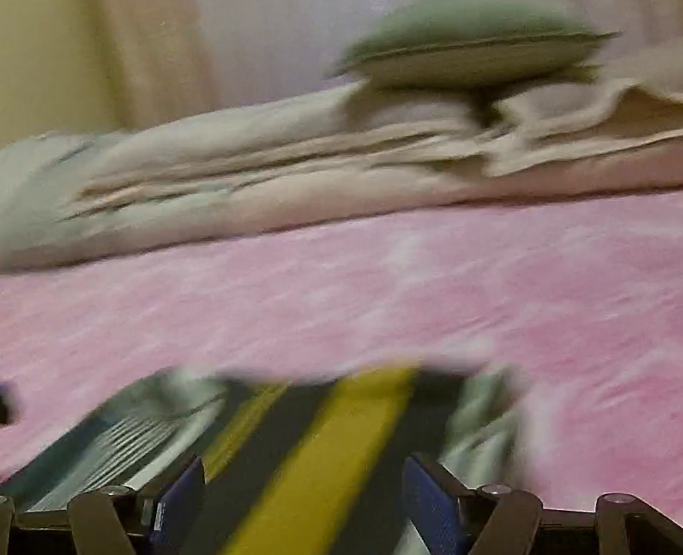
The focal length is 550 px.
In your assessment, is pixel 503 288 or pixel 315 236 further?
pixel 315 236

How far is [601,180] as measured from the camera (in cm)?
71.9

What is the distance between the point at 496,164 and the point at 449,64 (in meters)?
0.172

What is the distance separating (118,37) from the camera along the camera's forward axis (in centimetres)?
214.3

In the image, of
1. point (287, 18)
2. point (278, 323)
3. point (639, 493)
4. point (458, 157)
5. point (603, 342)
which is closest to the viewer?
point (639, 493)

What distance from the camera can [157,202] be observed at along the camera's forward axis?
91.6 cm

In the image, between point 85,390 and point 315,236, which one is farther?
point 315,236

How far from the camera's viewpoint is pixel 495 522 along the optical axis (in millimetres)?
81

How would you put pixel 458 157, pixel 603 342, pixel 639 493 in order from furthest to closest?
pixel 458 157 → pixel 603 342 → pixel 639 493

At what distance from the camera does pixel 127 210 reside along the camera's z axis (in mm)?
930

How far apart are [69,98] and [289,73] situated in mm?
890

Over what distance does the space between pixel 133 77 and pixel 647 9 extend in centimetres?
203.8

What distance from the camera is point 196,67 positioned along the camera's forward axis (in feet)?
6.963

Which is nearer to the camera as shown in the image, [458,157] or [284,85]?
[458,157]

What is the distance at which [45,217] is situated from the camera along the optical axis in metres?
0.991

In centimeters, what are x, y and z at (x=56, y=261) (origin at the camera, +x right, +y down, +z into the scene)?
(-55.0, -4.0, 99.3)

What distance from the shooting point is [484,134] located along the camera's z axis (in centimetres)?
77.8

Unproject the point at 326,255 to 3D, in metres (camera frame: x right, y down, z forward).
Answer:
(-0.019, -0.027, 0.709)

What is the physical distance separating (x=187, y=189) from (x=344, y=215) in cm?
27.8

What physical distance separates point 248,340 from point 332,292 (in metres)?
0.113

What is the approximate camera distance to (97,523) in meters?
0.074

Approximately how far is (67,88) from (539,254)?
205.5 cm

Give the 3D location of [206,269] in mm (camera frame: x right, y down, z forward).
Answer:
(-188, -13, 767)
